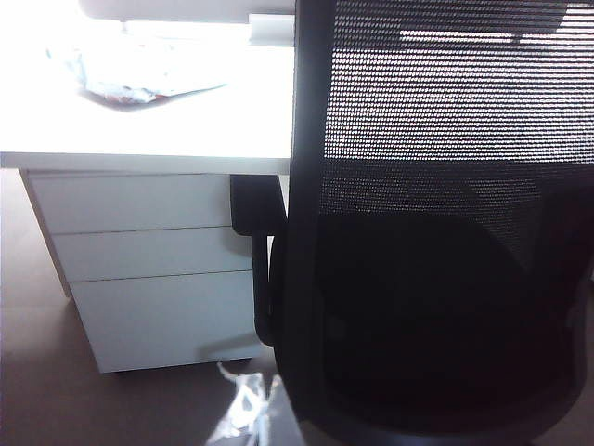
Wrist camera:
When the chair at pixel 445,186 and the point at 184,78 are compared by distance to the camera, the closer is the chair at pixel 445,186.
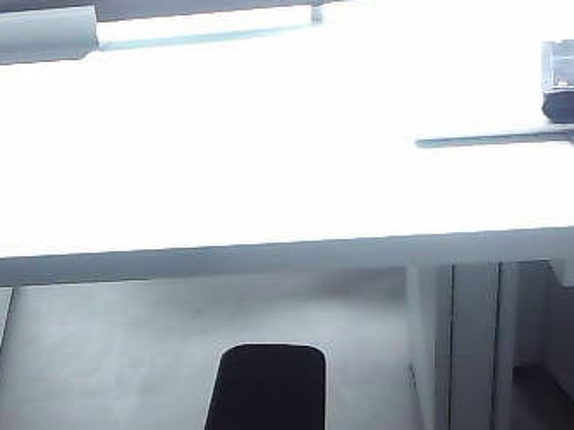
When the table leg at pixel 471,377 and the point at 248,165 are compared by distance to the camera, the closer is the point at 248,165.
